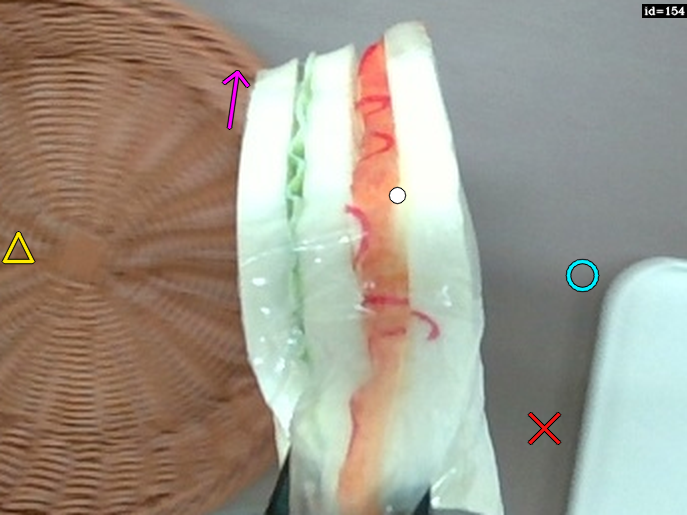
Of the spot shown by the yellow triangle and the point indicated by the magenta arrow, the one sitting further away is the spot shown by the yellow triangle.
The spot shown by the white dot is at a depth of 0.16 m.
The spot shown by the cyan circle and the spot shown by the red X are 0.09 m apart.
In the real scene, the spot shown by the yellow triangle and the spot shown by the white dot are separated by 0.34 m, point to point.
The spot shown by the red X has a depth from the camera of 0.45 m.
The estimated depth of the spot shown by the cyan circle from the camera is 0.43 m.
